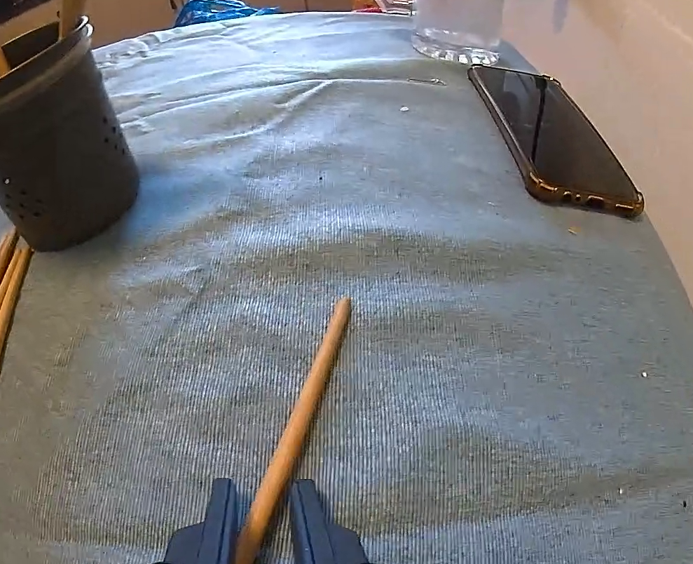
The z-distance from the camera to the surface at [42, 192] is 15.7 cm.
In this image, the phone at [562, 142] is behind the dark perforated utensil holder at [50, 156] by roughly 9.3 cm.
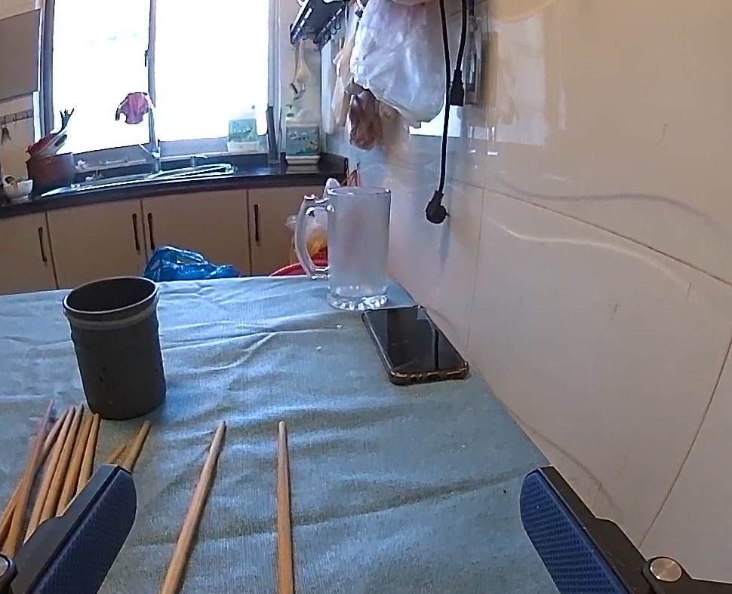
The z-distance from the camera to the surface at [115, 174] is 180.7 cm.
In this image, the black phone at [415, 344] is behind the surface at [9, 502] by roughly 26.1 cm.
